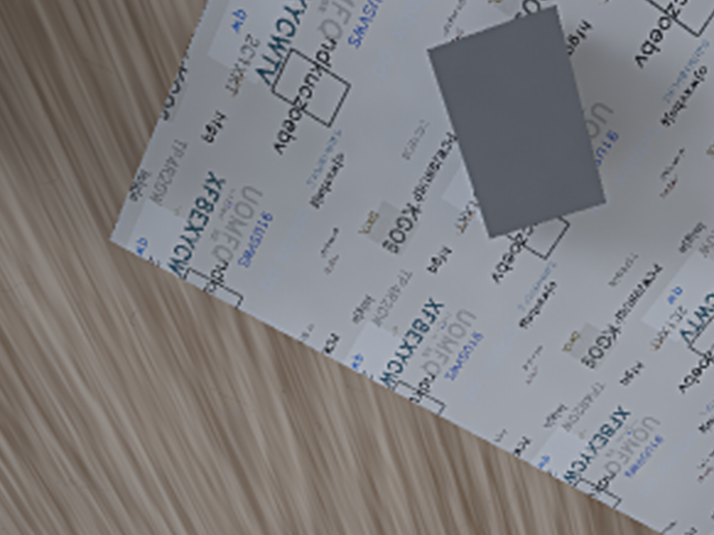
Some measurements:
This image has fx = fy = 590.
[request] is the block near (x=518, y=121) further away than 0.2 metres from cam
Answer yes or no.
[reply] No.
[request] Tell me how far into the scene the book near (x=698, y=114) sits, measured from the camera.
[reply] It's 0.144 metres away.
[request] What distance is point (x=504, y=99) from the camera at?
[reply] Roughly 0.130 metres.
